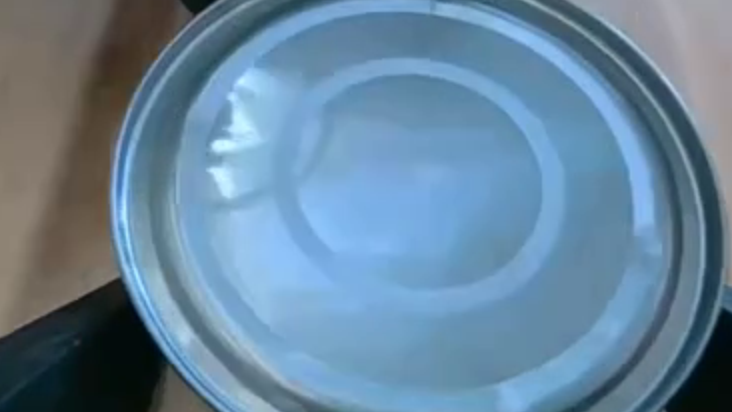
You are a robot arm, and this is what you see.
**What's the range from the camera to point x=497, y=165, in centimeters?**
About 8.7 cm.

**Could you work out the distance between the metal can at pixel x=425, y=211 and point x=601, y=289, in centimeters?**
~2.4 cm

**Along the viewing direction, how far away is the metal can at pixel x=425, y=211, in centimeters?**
The camera is 8.5 cm from the metal can at pixel x=425, y=211.

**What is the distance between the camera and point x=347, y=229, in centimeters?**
Estimated at 8.3 cm.

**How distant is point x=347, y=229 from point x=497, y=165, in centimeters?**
They're about 2.2 cm apart.

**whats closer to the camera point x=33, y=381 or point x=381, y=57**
Point x=33, y=381.

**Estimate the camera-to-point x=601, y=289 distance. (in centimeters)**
8.1 cm from the camera.

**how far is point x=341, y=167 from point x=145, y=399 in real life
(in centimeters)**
The distance is about 4.6 cm.

